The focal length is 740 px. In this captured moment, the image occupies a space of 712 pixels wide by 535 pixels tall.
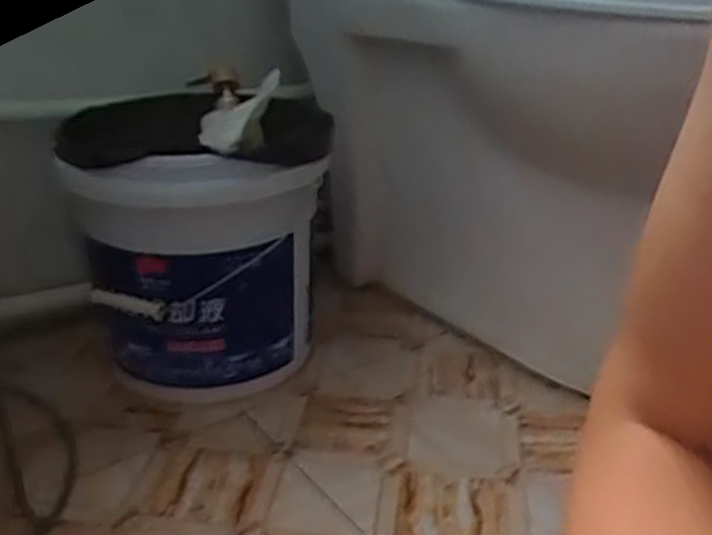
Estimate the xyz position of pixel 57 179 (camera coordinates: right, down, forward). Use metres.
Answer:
(-0.258, -0.076, 0.641)

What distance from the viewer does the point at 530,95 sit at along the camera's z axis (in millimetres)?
625

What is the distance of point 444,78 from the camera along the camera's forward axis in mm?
753

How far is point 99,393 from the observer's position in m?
0.749

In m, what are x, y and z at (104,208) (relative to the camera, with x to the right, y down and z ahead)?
(-0.218, -0.052, 0.645)

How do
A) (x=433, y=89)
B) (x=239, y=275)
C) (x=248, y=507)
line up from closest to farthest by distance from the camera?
(x=248, y=507) → (x=239, y=275) → (x=433, y=89)

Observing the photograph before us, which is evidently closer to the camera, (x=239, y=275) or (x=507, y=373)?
(x=239, y=275)

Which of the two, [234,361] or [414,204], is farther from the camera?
[414,204]

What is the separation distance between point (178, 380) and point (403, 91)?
36.1cm

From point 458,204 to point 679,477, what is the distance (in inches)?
31.24

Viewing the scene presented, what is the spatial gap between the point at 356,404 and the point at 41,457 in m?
0.295

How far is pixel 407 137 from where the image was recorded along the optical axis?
32.29 inches

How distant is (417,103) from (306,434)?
1.145 feet

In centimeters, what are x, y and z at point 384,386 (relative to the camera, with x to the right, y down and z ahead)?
(2.9, 12.5, 78.0)

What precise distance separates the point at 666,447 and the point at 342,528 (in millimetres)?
381

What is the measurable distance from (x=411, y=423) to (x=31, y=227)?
0.399 metres

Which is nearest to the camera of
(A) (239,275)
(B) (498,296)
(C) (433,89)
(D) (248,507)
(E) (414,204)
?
(D) (248,507)

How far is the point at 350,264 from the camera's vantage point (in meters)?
1.010

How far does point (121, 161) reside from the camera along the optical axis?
632mm

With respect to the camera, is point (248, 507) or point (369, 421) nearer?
point (248, 507)

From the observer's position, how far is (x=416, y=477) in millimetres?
656

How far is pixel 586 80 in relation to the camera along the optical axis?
65.8 cm

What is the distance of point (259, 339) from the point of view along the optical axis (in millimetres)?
736
